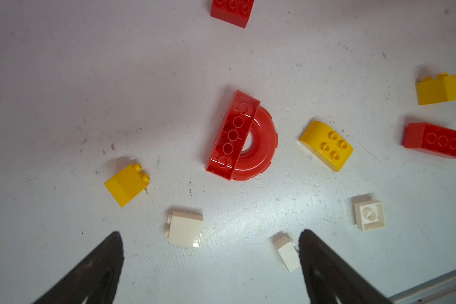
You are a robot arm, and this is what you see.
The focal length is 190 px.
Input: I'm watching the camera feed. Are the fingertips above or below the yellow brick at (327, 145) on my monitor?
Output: The fingertips appear below the yellow brick at (327, 145) in the image.
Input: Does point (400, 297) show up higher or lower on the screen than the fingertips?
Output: Point (400, 297) is lower in the shot.
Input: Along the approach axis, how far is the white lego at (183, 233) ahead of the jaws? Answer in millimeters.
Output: About 92 mm.
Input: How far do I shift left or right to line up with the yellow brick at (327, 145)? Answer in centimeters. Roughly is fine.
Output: That's 14 cm to the right.
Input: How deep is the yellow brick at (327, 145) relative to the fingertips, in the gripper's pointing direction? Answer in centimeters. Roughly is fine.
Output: Estimated 14 cm.
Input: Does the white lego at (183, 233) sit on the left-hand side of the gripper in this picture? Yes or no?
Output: Yes.
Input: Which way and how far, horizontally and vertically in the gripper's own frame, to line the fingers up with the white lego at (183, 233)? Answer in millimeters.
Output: Move 29 mm to the left and 111 mm down.
